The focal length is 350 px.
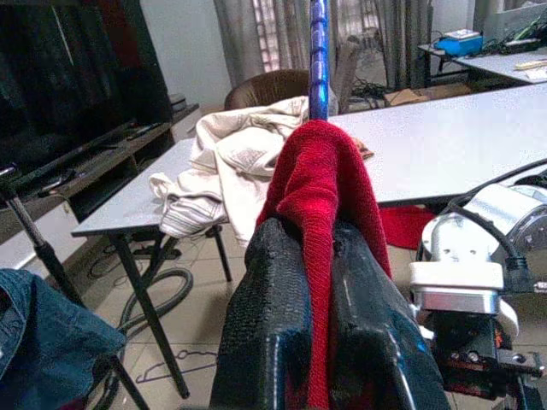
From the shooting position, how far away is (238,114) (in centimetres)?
86.8

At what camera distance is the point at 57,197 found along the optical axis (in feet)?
4.210

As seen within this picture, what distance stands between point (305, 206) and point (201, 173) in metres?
0.742

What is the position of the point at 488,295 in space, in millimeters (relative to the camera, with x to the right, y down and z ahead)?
(126, 54, 208)

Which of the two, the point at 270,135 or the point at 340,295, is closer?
the point at 340,295

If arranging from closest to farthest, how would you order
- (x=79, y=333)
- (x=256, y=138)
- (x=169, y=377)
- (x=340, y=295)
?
1. (x=340, y=295)
2. (x=79, y=333)
3. (x=256, y=138)
4. (x=169, y=377)

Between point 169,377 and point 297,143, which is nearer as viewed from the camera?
point 297,143

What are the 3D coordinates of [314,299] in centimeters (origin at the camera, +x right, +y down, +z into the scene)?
(0.7, 1.7, 6.4)

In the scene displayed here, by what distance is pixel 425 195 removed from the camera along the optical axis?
67.7 centimetres

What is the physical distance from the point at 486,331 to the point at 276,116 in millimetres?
710

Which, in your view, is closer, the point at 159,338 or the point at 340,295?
the point at 340,295

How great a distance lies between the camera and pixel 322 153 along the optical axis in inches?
3.19

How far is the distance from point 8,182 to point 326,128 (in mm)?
757

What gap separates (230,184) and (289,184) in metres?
0.674

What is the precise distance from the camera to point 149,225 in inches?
29.79

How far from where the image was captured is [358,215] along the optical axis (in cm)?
8.5

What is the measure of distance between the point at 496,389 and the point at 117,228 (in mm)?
748

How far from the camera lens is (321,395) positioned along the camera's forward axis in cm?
6.2

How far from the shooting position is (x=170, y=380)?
1.164 metres

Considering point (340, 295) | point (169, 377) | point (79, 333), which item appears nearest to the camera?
point (340, 295)

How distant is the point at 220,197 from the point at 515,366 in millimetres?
596

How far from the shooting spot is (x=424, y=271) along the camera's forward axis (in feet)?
0.738

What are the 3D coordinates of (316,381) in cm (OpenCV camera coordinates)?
(0.7, 3.1, 6.2)
